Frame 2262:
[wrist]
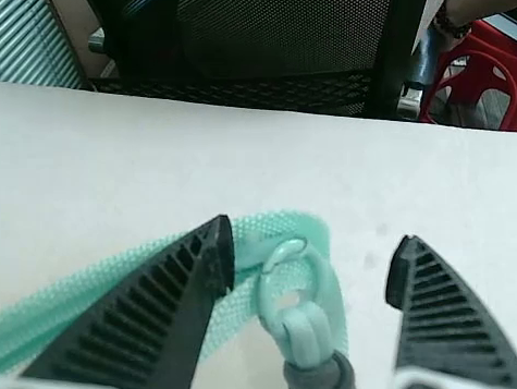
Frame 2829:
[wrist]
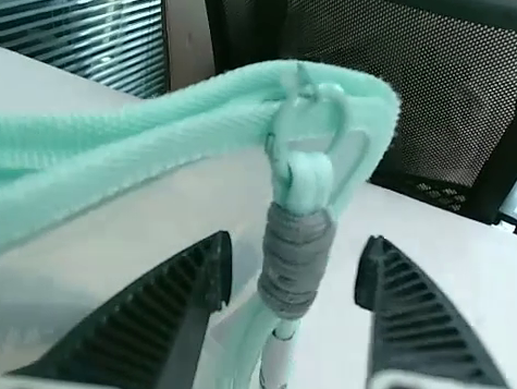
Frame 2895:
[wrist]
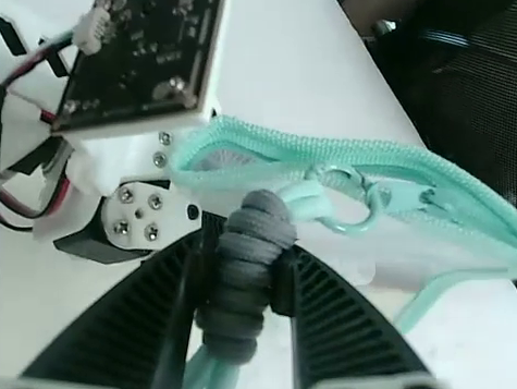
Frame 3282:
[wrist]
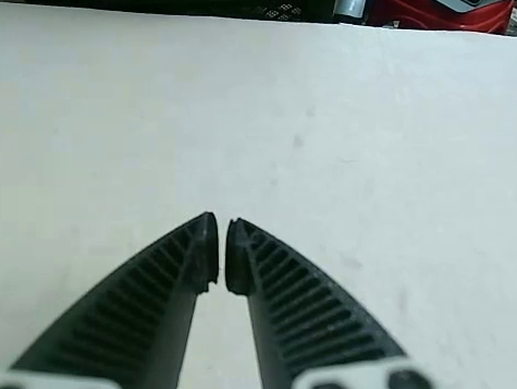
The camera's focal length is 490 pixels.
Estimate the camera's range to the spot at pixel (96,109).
around 348 mm
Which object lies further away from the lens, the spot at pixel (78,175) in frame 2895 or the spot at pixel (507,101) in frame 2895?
the spot at pixel (507,101) in frame 2895
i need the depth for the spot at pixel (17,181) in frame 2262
around 303 mm
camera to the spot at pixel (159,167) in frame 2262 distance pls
around 309 mm
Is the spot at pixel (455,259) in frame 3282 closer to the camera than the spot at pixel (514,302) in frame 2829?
yes
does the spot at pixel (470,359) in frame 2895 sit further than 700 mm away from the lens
no
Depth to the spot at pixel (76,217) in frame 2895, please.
around 189 mm
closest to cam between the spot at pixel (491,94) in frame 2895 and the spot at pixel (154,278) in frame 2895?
the spot at pixel (154,278) in frame 2895
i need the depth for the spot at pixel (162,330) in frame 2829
around 100 mm
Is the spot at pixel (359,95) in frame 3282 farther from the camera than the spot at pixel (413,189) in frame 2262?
yes
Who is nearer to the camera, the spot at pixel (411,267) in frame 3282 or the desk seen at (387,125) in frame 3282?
the spot at pixel (411,267) in frame 3282
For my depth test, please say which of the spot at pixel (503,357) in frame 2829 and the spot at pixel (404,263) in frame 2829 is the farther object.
the spot at pixel (503,357) in frame 2829
